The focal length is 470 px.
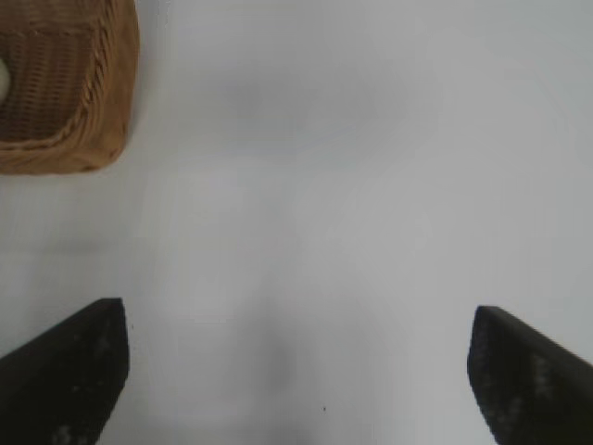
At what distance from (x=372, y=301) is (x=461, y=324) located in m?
0.064

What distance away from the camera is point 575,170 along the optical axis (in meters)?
0.365

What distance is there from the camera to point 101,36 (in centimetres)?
30.5

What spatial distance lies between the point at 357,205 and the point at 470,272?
9.5 centimetres

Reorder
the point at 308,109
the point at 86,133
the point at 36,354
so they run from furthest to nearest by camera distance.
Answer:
the point at 308,109
the point at 86,133
the point at 36,354

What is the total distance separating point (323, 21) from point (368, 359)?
0.897 feet

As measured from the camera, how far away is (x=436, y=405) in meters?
0.318

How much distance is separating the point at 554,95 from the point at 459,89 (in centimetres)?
7.6

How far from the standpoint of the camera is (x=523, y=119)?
14.93 inches

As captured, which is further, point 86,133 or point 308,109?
point 308,109

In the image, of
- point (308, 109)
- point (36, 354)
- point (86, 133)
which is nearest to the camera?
point (36, 354)

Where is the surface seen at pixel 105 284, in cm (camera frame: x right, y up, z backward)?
(-14.1, -5.0, -34.9)

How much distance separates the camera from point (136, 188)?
1.211 feet

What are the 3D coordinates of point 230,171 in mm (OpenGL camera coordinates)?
(-53, 34, -370)

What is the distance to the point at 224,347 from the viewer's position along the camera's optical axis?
0.332 meters

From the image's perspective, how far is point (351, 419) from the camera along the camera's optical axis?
31.6 cm

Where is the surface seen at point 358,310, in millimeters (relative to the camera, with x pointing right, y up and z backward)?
(43, -67, -337)

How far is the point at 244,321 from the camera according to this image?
33.7 centimetres

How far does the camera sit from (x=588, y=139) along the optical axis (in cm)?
37.3

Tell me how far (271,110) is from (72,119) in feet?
0.499

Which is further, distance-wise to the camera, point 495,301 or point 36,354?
point 495,301

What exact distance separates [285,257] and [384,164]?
10.6 cm
